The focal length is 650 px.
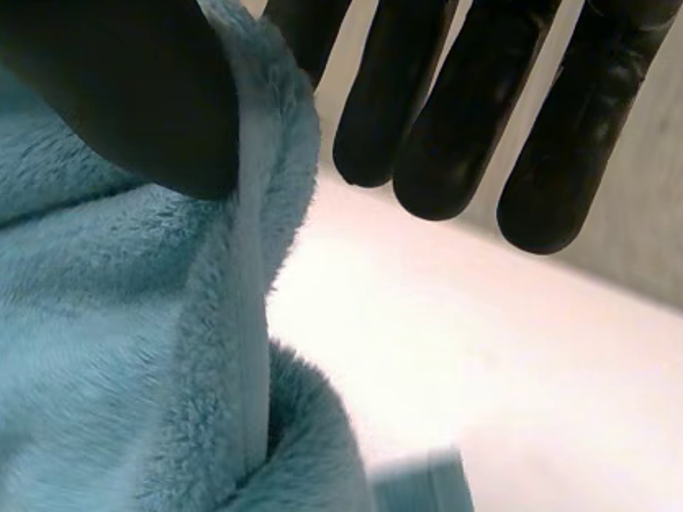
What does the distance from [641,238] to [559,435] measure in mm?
297

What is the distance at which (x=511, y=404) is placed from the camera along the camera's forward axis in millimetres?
450

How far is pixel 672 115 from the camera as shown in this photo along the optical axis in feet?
1.97

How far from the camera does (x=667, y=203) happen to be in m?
0.62

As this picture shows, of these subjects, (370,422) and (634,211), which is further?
(634,211)

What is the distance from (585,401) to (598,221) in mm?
256

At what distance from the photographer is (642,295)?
652 mm

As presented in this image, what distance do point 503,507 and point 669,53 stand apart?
17.78 inches

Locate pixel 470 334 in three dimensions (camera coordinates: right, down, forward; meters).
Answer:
(0.105, 0.063, 0.527)

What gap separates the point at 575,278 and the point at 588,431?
0.25 metres

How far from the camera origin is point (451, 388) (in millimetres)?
456

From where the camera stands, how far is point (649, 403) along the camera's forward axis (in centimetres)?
48.3

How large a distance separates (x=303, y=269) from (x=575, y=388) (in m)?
0.25

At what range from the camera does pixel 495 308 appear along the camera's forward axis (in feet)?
1.88

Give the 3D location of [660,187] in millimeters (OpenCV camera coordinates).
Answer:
(309, -67, 621)

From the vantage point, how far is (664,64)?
0.59 m

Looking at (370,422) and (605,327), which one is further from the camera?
(605,327)

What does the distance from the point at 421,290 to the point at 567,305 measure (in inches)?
5.55

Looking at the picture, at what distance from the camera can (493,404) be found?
1.466 feet

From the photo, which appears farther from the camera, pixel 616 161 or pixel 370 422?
pixel 616 161

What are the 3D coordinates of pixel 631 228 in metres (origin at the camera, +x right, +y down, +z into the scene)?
(0.291, -0.028, 0.646)
